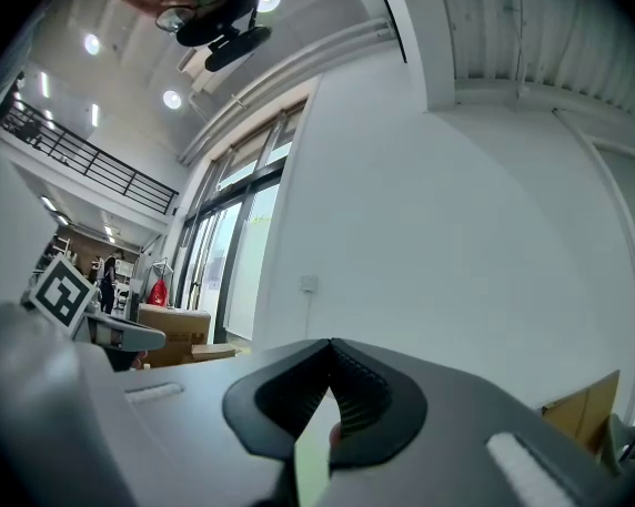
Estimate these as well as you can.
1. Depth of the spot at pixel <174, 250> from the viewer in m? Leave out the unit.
3.29
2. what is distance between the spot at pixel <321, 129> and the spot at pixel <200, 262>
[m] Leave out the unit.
2.38
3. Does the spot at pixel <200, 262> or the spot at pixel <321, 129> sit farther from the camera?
spot at pixel <200, 262>
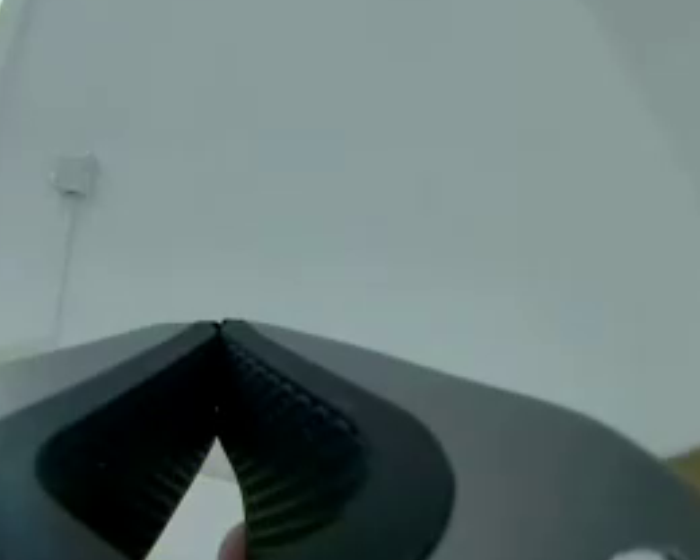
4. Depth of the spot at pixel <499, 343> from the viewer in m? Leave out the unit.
0.77
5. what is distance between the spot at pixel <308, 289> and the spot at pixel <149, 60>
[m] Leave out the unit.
0.57
